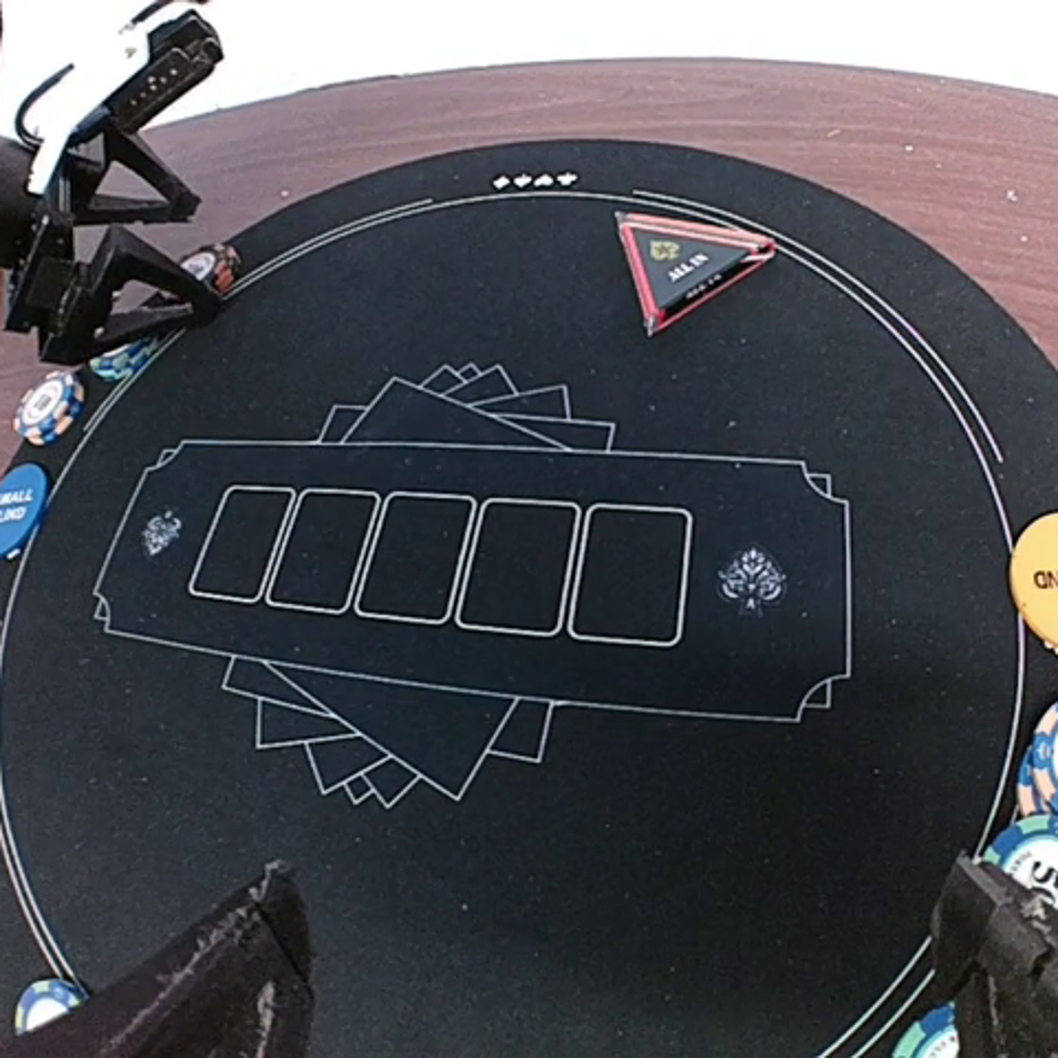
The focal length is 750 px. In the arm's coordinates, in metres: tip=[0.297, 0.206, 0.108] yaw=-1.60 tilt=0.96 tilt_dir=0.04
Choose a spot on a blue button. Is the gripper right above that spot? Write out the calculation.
Blue button: pixel (16, 505)
Where the gripper would land: (669, 928)
Error right in the image ≈ -0.289 m
Error up in the image ≈ 0.148 m
Image right, in the arm's axes = (cos(yaw), sin(yaw)) = (cos(-1.60), sin(-1.60)) = (-0.029, -1.000)
Image up, in the arm's axes = (-sin(yaw), cos(yaw)) = (1.000, -0.029)
Move = error right × image right + error up × image up = -0.289 × (-0.029, -1.000) + 0.148 × (1.000, -0.029) = (0.156, 0.285) m
New position = tip + move = (0.297, 0.206) + (0.156, 0.285) = (0.453, 0.491) m
Length of the move = √(0.156² + 0.285²) = 0.325 m
Lined up (within 0.02 m)? 0.325 ≥ 0.02, so no
